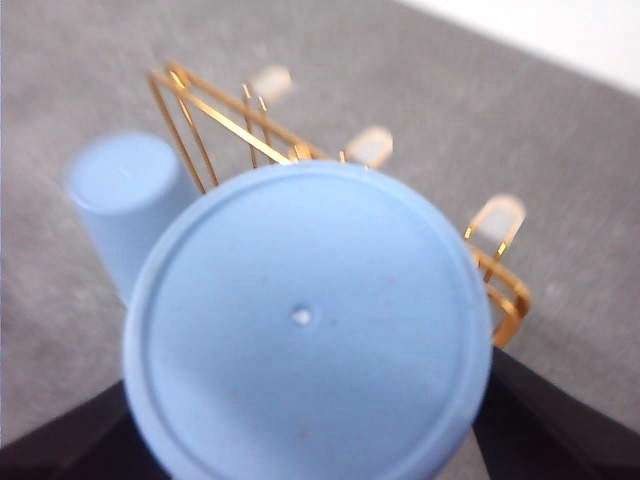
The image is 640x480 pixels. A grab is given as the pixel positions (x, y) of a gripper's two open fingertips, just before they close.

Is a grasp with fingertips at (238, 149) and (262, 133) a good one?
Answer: Yes

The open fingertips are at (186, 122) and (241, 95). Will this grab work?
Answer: No

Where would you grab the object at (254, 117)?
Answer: [[239, 154], [266, 134]]

